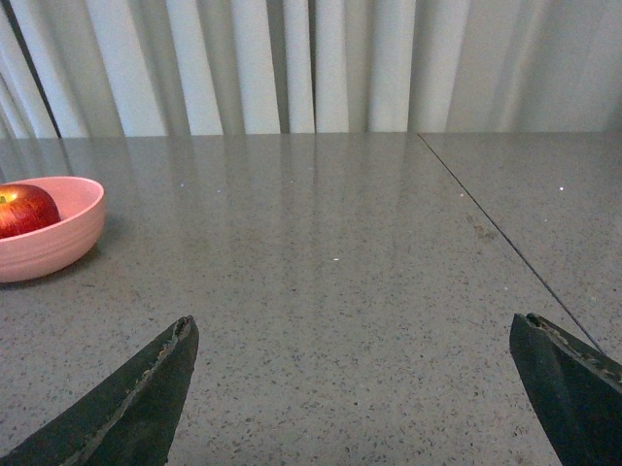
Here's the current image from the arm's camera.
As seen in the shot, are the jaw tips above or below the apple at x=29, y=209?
below
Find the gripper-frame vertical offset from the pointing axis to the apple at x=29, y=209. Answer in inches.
down 2.9
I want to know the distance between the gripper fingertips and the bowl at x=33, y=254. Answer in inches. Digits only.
11.7
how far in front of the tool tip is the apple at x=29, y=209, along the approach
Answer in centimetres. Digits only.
21.8
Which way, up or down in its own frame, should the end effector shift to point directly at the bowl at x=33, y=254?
down
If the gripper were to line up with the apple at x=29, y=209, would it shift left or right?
left
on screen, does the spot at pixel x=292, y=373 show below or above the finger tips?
below
